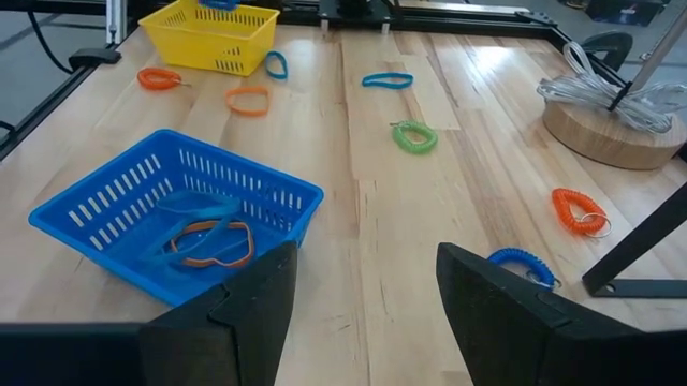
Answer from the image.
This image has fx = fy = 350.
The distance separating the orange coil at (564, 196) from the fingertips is twelve inches.
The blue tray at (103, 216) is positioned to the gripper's left.
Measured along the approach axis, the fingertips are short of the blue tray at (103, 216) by five inches.
